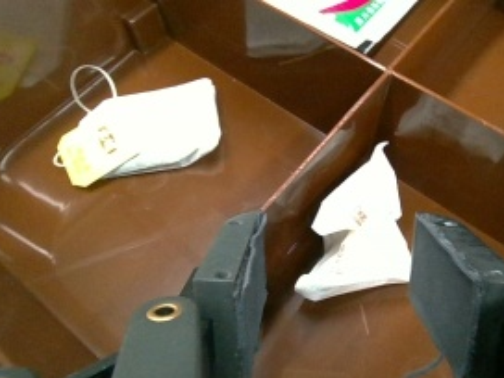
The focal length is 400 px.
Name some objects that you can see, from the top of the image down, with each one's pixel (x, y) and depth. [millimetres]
1. white tea bag: [176, 126], 164 mm
2. white tea bag: [365, 247], 137 mm

